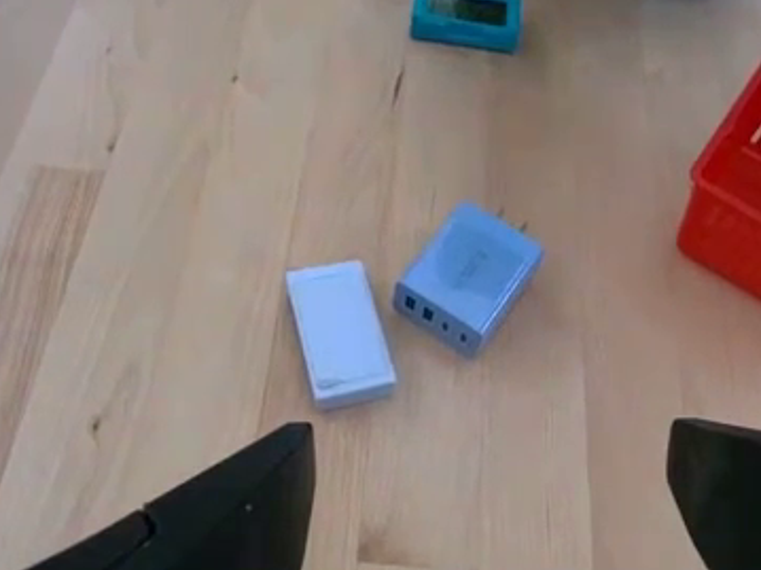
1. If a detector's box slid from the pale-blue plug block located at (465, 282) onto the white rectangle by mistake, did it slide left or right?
Left.
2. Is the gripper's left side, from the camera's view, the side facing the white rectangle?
Yes.
